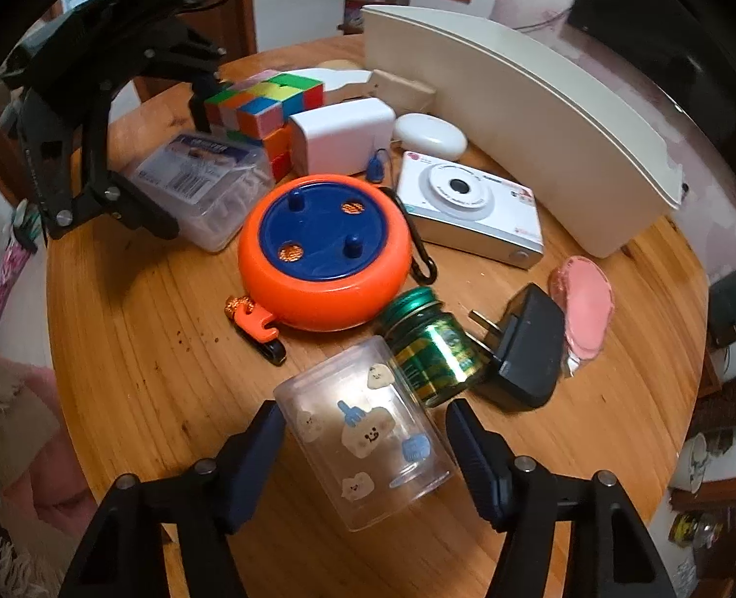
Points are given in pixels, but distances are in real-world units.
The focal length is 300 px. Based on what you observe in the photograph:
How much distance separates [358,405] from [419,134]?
17.9cm

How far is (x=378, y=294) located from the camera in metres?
0.119

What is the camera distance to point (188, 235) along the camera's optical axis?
0.138m

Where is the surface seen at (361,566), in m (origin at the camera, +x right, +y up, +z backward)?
(-0.003, -0.119, -0.094)

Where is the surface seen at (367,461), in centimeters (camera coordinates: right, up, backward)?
(0.0, -5.5, -9.2)

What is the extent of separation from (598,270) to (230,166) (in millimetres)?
228

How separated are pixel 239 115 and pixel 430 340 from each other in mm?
150

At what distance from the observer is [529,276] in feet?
0.550

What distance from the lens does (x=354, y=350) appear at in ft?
0.369

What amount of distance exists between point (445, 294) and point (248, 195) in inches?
4.69

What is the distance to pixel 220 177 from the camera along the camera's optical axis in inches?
5.32

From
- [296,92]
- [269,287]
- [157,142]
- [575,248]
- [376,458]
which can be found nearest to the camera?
[376,458]

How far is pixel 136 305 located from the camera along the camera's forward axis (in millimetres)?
138

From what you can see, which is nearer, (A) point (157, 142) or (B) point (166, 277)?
(B) point (166, 277)

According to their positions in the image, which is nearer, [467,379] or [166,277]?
[467,379]

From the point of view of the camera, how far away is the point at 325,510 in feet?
0.348

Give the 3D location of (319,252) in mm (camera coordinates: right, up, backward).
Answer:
(-20, 19, -119)

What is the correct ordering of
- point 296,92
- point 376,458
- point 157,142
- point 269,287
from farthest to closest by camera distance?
point 157,142 → point 296,92 → point 269,287 → point 376,458

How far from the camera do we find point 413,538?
0.102 metres

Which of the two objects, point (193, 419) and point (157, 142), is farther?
point (157, 142)

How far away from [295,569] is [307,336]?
114 mm

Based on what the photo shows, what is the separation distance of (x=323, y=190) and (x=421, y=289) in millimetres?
63

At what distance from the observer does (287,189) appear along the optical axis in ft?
0.423
